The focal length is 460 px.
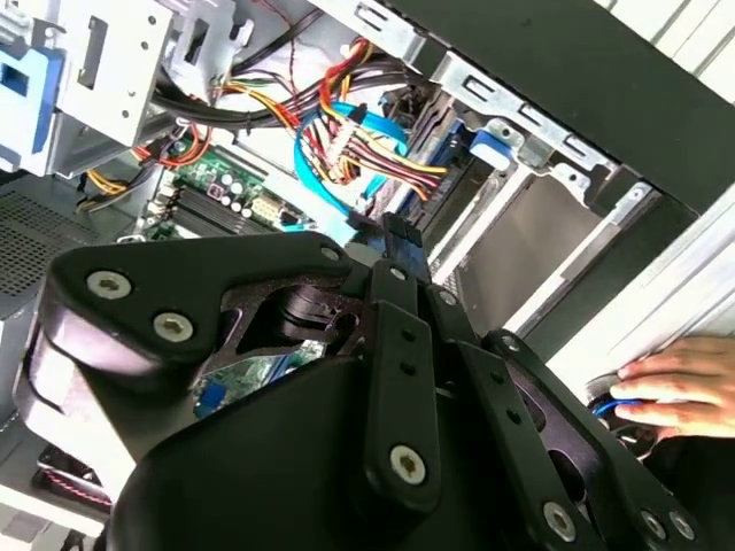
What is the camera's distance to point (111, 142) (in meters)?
0.256

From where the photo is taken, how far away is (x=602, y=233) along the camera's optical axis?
0.195 metres

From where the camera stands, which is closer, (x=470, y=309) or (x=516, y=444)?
(x=516, y=444)

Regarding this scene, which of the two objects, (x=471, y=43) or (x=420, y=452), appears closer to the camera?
(x=420, y=452)

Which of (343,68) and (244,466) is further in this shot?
(343,68)

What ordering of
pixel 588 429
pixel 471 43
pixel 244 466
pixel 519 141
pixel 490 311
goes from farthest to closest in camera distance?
1. pixel 490 311
2. pixel 519 141
3. pixel 471 43
4. pixel 588 429
5. pixel 244 466

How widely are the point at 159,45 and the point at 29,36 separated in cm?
5.0

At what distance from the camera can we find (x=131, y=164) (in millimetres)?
368

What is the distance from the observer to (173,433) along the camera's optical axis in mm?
63

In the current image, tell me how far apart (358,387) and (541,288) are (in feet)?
0.498

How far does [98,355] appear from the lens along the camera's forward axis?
0.065 meters

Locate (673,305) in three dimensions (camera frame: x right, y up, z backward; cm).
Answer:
(27.1, -2.9, -39.6)

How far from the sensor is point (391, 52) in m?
0.167

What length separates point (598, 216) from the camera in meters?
0.190

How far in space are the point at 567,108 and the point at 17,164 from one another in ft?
0.780

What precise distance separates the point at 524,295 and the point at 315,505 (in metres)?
0.231

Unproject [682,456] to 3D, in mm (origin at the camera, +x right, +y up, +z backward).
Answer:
(456, -264, -646)

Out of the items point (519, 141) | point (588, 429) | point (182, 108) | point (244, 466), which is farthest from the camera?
point (182, 108)

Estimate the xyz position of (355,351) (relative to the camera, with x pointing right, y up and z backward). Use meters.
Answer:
(-0.002, -0.017, -0.097)

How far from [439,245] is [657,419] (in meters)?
0.315

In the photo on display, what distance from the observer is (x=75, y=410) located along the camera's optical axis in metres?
0.068

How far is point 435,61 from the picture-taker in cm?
16.8

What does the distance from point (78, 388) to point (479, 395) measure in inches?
2.68
